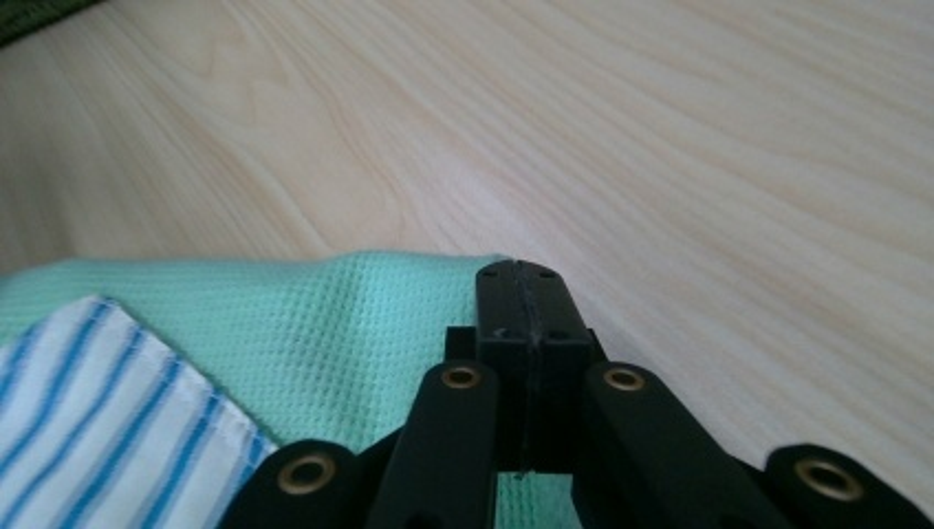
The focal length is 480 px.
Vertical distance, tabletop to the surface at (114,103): 0.000 meters.
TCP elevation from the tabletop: 0.028 meters.
